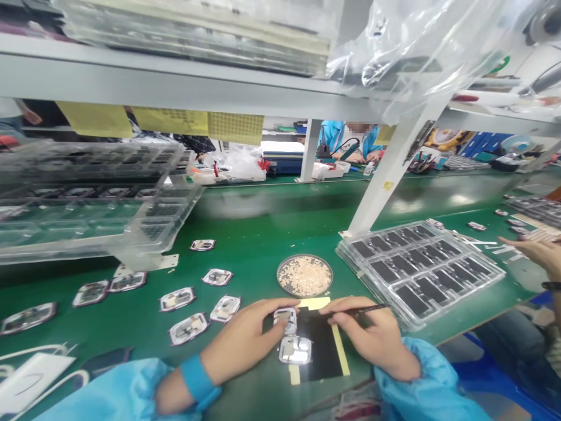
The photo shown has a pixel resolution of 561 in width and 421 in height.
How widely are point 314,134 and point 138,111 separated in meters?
0.51

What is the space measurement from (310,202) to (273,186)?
0.23 m

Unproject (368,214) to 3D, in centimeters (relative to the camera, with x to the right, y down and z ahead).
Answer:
(21.1, 1.1, 41.0)

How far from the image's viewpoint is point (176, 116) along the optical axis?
1.814 feet

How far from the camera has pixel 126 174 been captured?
473 millimetres

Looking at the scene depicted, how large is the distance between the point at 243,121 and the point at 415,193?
4.175 feet

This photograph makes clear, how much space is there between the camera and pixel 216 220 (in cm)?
58.1

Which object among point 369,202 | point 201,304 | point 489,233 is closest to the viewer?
point 201,304

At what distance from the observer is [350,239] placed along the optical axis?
0.42 meters

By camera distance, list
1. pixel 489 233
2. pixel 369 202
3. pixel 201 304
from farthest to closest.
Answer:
1. pixel 489 233
2. pixel 369 202
3. pixel 201 304

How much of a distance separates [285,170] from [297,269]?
0.61 metres

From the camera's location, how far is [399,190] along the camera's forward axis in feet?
3.65

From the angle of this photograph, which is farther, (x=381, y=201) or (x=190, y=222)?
(x=190, y=222)

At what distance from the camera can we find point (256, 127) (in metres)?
0.60

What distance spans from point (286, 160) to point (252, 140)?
0.23 metres

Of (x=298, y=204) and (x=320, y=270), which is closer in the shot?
(x=320, y=270)

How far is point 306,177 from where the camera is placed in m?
0.78

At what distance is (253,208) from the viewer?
65.4 cm

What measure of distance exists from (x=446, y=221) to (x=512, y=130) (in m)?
0.39

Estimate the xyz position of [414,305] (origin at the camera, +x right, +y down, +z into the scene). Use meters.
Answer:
(0.244, 0.231, 0.301)

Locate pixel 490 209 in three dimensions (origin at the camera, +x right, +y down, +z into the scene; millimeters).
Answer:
(897, -4, 652)

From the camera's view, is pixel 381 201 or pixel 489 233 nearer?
pixel 381 201

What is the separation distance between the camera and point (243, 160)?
68.6 centimetres
